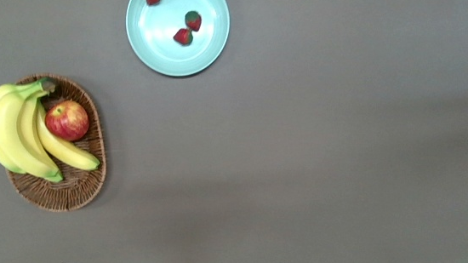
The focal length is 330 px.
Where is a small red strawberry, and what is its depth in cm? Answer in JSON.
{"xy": [192, 18], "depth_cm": 62.2}
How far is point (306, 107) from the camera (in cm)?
68.5
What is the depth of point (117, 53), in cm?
66.0
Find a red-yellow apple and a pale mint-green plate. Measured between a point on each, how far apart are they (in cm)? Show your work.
Red-yellow apple: at (65, 120), depth ≈ 60.8 cm
Pale mint-green plate: at (153, 25), depth ≈ 64.6 cm
Offset across the image ≈ 24.7 cm
Depth offset = 64.6 − 60.8 = 3.8 cm
Total distance = √(offset across the image² + depth offset²) = √(24.7² + 3.8²) = 25.0 cm
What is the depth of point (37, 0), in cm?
63.9
